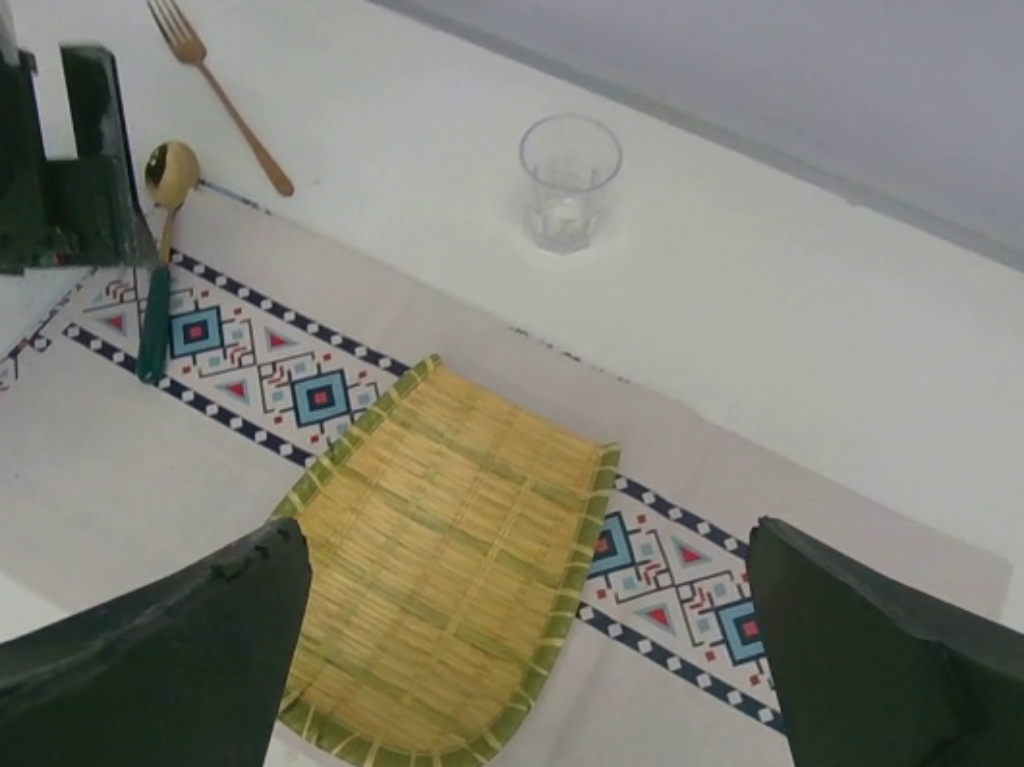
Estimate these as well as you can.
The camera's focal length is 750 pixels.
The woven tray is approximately 6.5 inches in width.
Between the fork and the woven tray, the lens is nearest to the woven tray.
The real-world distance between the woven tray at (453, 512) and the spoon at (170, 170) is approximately 12.2 inches.
